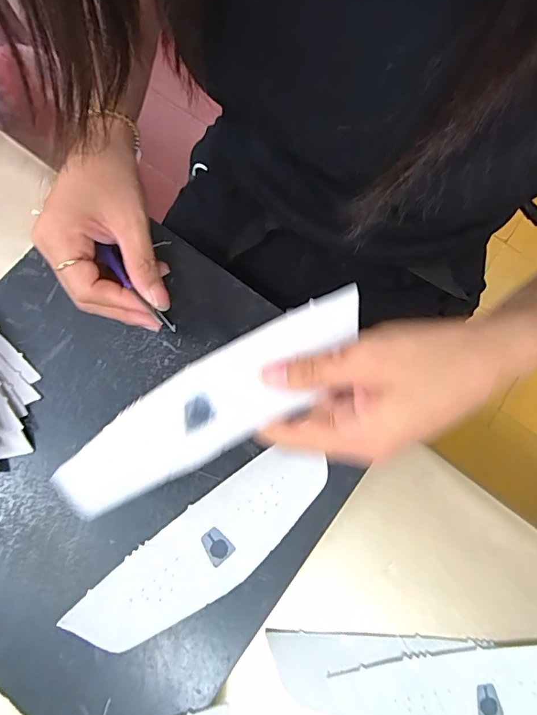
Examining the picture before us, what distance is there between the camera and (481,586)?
12.81 inches

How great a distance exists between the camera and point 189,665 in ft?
0.950

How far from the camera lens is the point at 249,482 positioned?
31.7 centimetres

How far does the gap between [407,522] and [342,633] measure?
0.285 feet

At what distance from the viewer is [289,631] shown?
0.317 m

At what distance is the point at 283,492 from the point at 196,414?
10.6 cm

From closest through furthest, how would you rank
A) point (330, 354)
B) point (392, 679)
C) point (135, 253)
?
point (330, 354), point (135, 253), point (392, 679)

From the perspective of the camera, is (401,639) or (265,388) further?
(401,639)

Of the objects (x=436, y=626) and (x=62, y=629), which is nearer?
(x=62, y=629)

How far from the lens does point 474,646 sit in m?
0.316

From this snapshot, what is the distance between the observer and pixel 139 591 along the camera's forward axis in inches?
11.71

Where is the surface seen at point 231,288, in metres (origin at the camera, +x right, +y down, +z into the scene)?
(-0.028, -0.054, 0.356)

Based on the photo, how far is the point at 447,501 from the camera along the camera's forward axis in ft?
1.106

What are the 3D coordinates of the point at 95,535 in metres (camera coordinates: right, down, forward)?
(-0.114, 0.117, 0.305)

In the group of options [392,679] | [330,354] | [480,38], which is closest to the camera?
[480,38]

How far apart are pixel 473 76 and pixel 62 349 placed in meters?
0.299

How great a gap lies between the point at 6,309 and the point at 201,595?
24.8 centimetres

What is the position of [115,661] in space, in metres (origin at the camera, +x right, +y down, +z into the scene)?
(-0.095, 0.188, 0.288)

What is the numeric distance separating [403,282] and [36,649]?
0.376 m

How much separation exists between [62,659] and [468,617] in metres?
0.267

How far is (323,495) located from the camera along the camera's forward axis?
31.6 cm

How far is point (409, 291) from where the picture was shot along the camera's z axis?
0.405m
